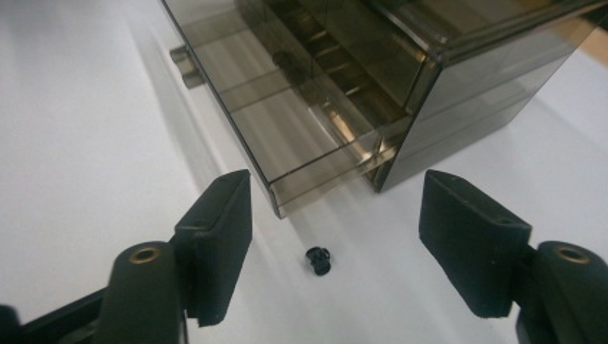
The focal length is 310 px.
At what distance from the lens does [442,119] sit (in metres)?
0.166

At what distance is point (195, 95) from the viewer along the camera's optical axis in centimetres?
24.9

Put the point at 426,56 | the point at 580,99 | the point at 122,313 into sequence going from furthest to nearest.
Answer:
1. the point at 580,99
2. the point at 426,56
3. the point at 122,313

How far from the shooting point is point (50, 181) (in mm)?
199

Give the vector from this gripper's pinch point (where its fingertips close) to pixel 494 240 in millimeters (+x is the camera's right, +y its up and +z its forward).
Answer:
(32, -8, -46)

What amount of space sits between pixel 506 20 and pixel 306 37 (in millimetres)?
113

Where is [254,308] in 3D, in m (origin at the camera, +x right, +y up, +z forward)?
(-0.026, -0.074, 0.167)

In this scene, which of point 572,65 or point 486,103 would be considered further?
point 572,65

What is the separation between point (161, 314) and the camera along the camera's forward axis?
0.163 ft

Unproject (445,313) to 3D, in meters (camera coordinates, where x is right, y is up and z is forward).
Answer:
(0.079, -0.079, 0.172)

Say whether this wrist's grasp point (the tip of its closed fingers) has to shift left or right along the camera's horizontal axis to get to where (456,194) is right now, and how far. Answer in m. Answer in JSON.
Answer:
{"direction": "right", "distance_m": 0.030}

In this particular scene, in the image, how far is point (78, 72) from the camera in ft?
0.831

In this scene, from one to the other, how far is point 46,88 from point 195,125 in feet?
0.410

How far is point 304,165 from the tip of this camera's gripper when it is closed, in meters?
0.032

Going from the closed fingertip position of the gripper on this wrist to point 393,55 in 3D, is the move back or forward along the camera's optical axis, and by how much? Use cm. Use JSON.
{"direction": "forward", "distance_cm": 3.1}

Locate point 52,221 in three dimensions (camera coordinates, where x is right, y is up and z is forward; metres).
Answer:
(-0.150, -0.030, 0.185)

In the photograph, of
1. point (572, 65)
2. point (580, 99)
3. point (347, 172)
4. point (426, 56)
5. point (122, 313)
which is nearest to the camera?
point (122, 313)

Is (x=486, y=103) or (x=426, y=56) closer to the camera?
(x=426, y=56)

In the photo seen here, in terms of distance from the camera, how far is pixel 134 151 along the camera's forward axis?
21.6 centimetres

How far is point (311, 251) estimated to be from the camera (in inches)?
7.17

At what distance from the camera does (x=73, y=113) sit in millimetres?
230

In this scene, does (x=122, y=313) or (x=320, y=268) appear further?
(x=320, y=268)

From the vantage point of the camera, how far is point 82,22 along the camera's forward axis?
0.289 meters

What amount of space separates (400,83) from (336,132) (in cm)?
8.8

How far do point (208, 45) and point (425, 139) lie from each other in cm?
21.1

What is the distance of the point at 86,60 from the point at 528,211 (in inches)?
14.18

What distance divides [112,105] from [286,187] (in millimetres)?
176
